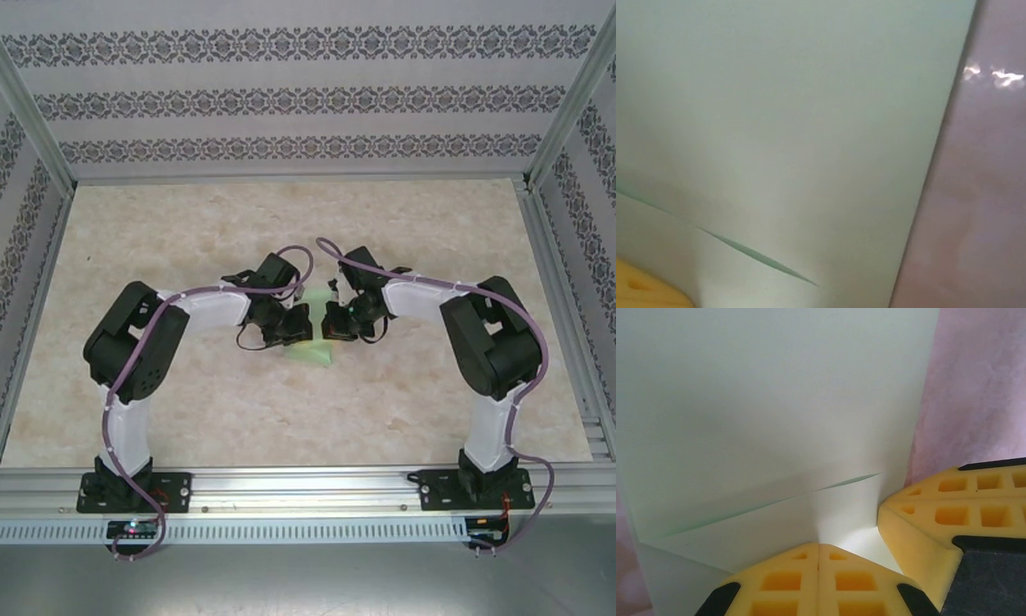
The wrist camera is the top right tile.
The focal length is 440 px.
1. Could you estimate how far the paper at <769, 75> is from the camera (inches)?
3.1 inches.
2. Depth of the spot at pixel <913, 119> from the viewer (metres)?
0.067 metres.
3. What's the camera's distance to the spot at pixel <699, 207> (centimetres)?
9.2 centimetres.
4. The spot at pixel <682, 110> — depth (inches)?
3.5 inches.
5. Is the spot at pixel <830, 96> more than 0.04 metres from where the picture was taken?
Yep.
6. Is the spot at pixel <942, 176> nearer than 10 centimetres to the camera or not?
Yep.
